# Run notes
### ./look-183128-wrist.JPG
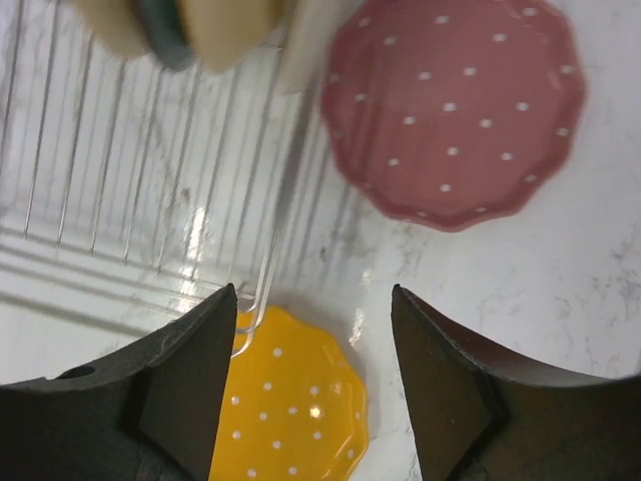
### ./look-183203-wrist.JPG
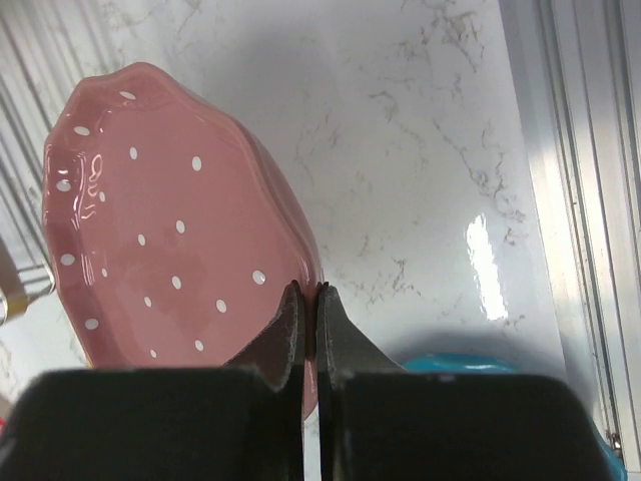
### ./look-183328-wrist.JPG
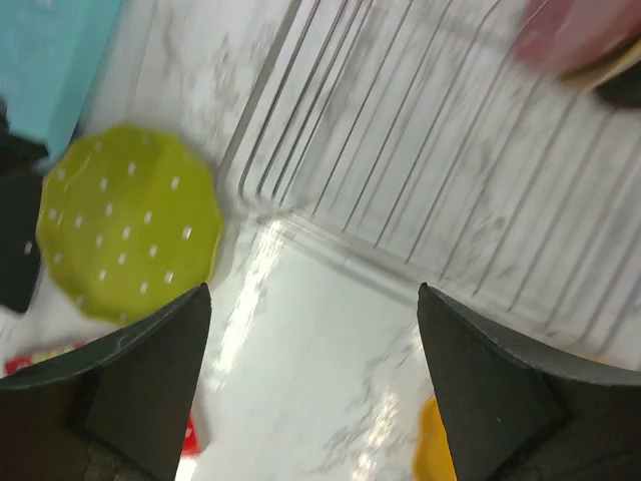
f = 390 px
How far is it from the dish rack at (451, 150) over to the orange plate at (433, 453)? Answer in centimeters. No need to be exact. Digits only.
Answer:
26
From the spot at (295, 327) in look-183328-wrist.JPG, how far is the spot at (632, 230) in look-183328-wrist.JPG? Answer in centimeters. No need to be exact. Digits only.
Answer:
30
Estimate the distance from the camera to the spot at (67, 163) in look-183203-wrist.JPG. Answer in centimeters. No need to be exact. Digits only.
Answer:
21
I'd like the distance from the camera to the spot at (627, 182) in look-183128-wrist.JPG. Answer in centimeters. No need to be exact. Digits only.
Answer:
31
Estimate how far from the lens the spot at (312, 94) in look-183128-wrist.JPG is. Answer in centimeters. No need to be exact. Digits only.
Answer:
32
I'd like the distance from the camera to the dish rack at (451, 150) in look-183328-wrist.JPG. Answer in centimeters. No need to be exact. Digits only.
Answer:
34
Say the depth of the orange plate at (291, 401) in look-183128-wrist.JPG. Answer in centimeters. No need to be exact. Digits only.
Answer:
34
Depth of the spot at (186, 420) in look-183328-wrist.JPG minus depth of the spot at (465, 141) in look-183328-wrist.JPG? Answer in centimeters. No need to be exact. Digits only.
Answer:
-22
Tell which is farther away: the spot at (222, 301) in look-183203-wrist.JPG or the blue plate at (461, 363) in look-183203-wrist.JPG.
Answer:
blue plate at (461, 363) in look-183203-wrist.JPG
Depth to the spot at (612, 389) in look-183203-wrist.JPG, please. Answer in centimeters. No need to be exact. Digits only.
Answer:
26
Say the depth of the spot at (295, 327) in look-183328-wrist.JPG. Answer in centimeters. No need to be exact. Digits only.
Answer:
37
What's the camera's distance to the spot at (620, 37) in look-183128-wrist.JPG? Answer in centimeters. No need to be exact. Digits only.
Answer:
30
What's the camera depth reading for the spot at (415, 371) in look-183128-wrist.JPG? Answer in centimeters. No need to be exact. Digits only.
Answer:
11
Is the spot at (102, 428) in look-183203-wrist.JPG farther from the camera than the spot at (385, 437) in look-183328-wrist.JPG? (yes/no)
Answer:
No.
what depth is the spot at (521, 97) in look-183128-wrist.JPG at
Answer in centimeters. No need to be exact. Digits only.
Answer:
30
